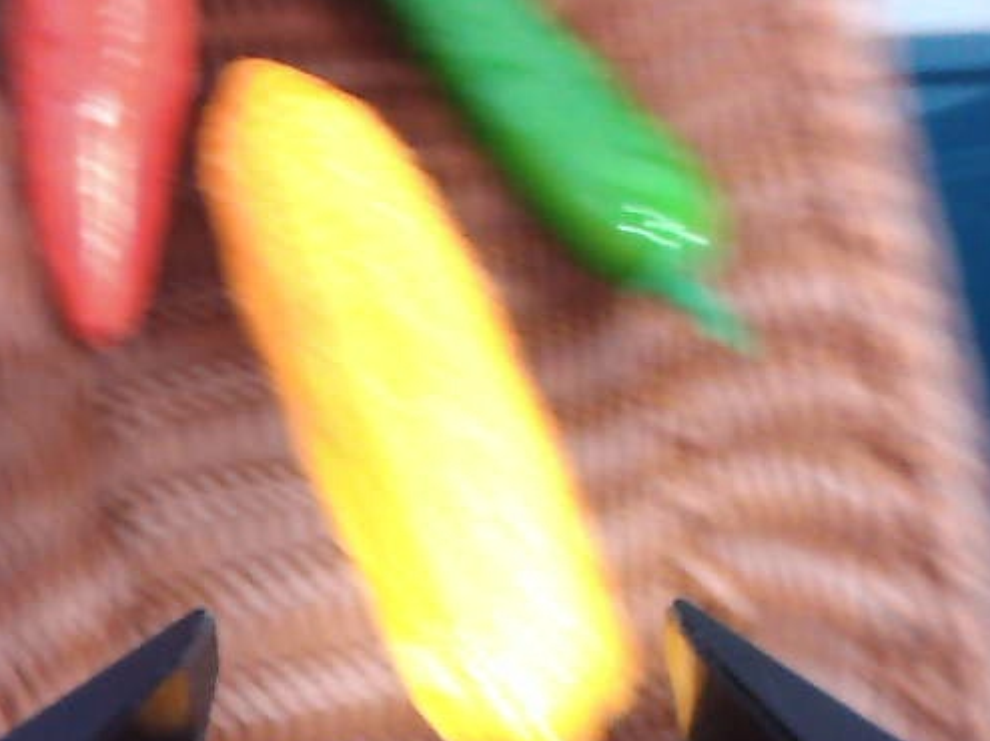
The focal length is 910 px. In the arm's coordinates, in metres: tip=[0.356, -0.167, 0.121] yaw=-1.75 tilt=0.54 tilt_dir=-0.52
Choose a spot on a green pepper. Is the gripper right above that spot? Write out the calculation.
Green pepper: at (596, 165)
Spot straight below the gripper: (403, 609)
Error right in the picture ≈ 0.044 m
Error up in the picture ≈ 0.092 m
Picture right, in the arm's axes = (cos(yaw), sin(yaw)) = (cos(-1.75), sin(-1.75)) = (-0.178, -0.984)
Picture up, in the arm's axes = (-sin(yaw), cos(yaw)) = (0.984, -0.178)
Move = error right × picture right + error up × picture up = 0.044 × (-0.178, -0.984) + 0.092 × (0.984, -0.178) = (0.083, -0.060) m
Target = tip + move = (0.356, -0.167) + (0.083, -0.060) = (0.439, -0.227) m
Distance to move = √(0.083² + (-0.060)²) = 0.102 m
Lined up (within 0.02 m)? 0.102 ≥ 0.02, so no
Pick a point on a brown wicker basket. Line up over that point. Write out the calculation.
Brown wicker basket: at (43, 495)
Spot straight below the gripper: (403, 609)
Error right in the picture ≈ -0.067 m
Error up in the picture ≈ 0.021 m
Picture right, in the arm's axes = (cos(yaw), sin(yaw)) = (cos(-1.75), sin(-1.75)) = (-0.178, -0.984)
Picture up, in the arm's axes = (-sin(yaw), cos(yaw)) = (0.984, -0.178)
Move = error right × picture right + error up × picture up = -0.067 × (-0.178, -0.984) + 0.021 × (0.984, -0.178) = (0.033, 0.062) m
Target = tip + move = (0.356, -0.167) + (0.033, 0.062) = (0.389, -0.105) m
Distance to move = √(0.033² + 0.062²) = 0.070 m
Lined up to begin with (within 0.02 m)? 0.070 ≥ 0.02, so no
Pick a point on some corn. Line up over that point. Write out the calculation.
Corn: at (421, 429)
Spot straight below the gripper: (403, 609)
Error right in the picture ≈ 0.003 m
Error up in the picture ≈ 0.032 m
Picture right, in the arm's axes = (cos(yaw), sin(yaw)) = (cos(-1.75), sin(-1.75)) = (-0.178, -0.984)
Picture up, in the arm's axes = (-sin(yaw), cos(yaw)) = (0.984, -0.178)
Move = error right × picture right + error up × picture up = 0.003 × (-0.178, -0.984) + 0.032 × (0.984, -0.178) = (0.031, -0.009) m
Target = tip + move = (0.356, -0.167) + (0.031, -0.009) = (0.387, -0.176) m
Distance to move = √(0.031² + (-0.009)²) = 0.032 m
Lined up to begin with (within 0.02 m)? 0.032 ≥ 0.02, so no
